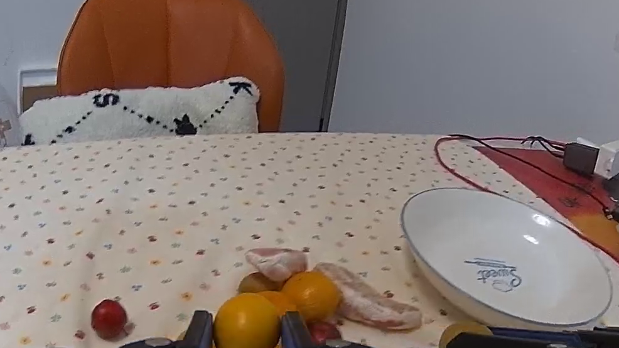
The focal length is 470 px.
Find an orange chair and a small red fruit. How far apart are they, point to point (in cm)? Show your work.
Orange chair: pixel (171, 56), depth: about 96.5 cm
Small red fruit: pixel (110, 318), depth: about 27.5 cm
Offset across the image: about 41.0 cm
Depth offset = 96.5 - 27.5 = 69.0 cm
Distance = sqrt(offset across the image^2 + depth offset^2) = sqrt(41.0^2 + 69.0^2) = 80.3 cm
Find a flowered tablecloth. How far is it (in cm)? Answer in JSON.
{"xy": [130, 220], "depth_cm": 40.6}
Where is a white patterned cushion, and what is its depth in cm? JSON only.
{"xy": [143, 113], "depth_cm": 83.6}
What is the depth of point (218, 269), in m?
0.36
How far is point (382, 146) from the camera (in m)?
0.63
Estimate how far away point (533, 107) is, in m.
1.05
